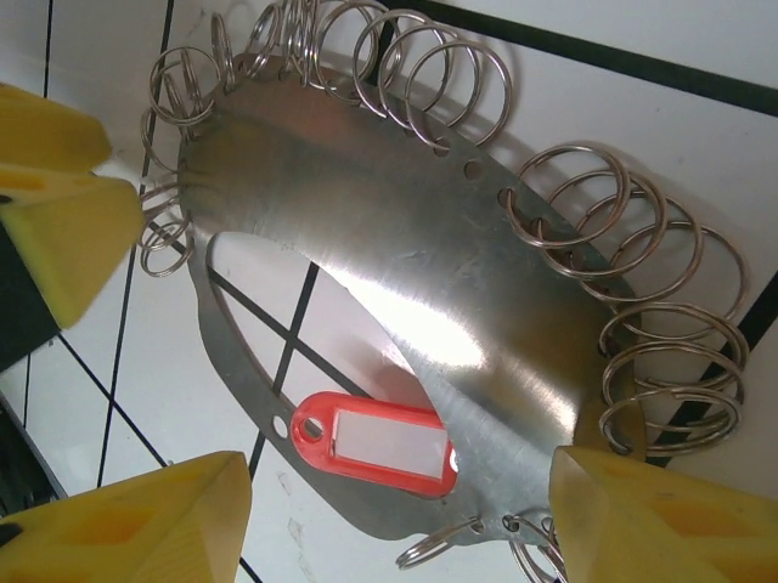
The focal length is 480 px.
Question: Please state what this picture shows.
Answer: The picture shows a curved metal plate with many wire rings through its edge and a red tag with a white label, on a white surface with dark lines and with yellow gripper fingers in view.

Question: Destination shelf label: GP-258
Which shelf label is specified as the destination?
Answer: The specified destination shelf label is GP-258.

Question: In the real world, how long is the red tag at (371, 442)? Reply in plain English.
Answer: Measured end to end, the red tag at (371, 442) is approximately 0.047 m.

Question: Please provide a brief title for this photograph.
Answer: Items on a tiled surface

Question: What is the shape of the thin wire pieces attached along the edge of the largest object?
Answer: Circular loops

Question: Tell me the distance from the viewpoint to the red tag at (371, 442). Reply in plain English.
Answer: The red tag at (371, 442) lies at roughly 0.131 m from the camera.

